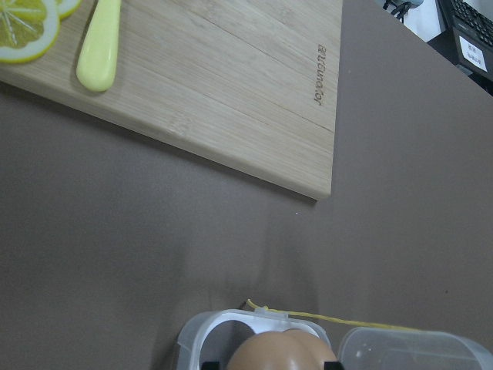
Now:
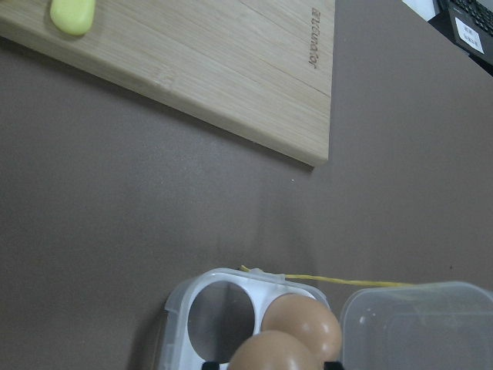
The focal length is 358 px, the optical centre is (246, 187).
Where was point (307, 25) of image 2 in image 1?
[313, 62]
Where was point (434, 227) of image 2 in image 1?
[432, 253]
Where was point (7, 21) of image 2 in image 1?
[37, 80]
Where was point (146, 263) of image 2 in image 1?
[161, 300]
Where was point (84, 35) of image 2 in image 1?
[106, 90]
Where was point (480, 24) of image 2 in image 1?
[484, 39]
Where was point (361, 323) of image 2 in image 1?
[358, 357]
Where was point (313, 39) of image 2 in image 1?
[318, 76]
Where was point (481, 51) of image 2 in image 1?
[484, 69]
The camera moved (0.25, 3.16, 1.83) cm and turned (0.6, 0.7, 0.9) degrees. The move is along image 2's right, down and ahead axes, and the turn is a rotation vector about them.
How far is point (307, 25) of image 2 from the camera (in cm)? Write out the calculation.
Match in image 1: (313, 62)
Lens distortion: small
With the camera's turn undone = (313, 62) rotated by (-0.6, -0.7, -0.9) degrees = (306, 65)
Shift in y = 65 - 25 = 40 px
Pixels from centre = 65 - 187 = -122 px
Depth = (focal length * move down - pixels from centre * move ahead) / shift = (358 * 3.16 - (-122) * 1.83) / 40 = (1131.28 - (-223.26)) / 40 = 1354.54 / 40 = 33.9 cm
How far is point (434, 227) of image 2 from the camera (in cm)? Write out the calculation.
Match in image 1: (432, 253)
Lens distortion: small
With the camera's turn undone = (432, 253) rotated by (-0.6, -0.7, -0.9) degrees = (428, 254)
Shift in y = 254 - 227 = 27 px
Pixels from centre = 254 - 187 = 67 px
Depth = (focal length * move down - pixels from centre * move ahead) / shift = (358 * 3.16 - 67 * 1.83) / 27 = (1131.28 - 122.61) / 27 = 1008.67 / 27 = 37.4 cm
